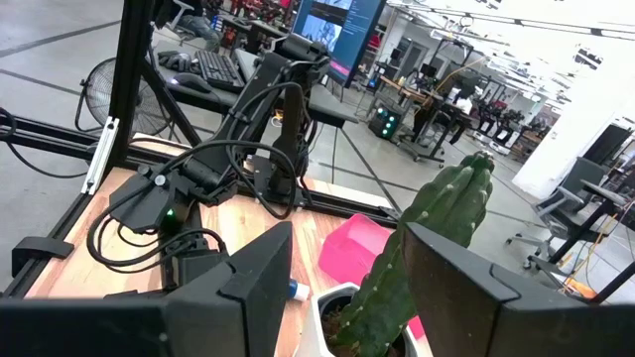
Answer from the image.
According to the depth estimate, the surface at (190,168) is 0.422 m from the camera.
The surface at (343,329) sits 0.358 m from the camera.
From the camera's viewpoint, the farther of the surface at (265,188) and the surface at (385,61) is the surface at (385,61).
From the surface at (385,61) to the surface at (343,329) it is 5.882 m.
